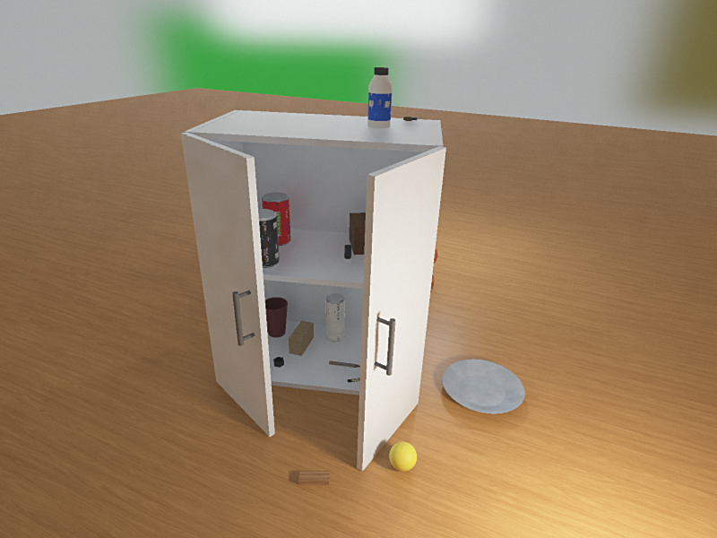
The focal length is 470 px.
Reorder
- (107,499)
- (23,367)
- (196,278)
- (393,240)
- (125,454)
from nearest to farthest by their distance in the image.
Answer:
1. (393,240)
2. (107,499)
3. (125,454)
4. (23,367)
5. (196,278)

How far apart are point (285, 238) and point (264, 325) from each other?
12.91 inches

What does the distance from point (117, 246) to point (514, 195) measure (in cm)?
200.3

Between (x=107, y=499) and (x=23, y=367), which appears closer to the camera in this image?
(x=107, y=499)

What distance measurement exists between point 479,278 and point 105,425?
1264mm

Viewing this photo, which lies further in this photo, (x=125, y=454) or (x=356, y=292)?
(x=356, y=292)

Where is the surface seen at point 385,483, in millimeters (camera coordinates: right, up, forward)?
(55, -432, 951)

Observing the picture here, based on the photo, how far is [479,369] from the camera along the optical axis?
1.26 metres

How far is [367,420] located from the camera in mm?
917

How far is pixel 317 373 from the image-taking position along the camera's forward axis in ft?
4.02

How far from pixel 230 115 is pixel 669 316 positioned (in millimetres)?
1482

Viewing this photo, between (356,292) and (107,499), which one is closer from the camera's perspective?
(107,499)

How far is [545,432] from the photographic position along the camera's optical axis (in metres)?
1.08

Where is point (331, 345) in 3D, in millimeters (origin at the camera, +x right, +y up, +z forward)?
(-77, -216, 1334)

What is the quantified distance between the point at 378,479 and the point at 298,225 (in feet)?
2.20

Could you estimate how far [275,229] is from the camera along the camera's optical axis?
1.06 metres

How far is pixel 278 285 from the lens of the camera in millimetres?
1386

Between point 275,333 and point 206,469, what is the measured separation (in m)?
0.45

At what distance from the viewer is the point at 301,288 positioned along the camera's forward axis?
1380 mm

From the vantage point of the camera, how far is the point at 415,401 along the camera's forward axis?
113.2cm

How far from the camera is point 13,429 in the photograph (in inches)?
41.32

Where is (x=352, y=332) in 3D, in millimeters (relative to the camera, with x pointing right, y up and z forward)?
(-17, -187, 1395)

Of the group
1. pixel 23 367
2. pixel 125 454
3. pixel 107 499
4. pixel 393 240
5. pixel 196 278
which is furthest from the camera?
pixel 196 278
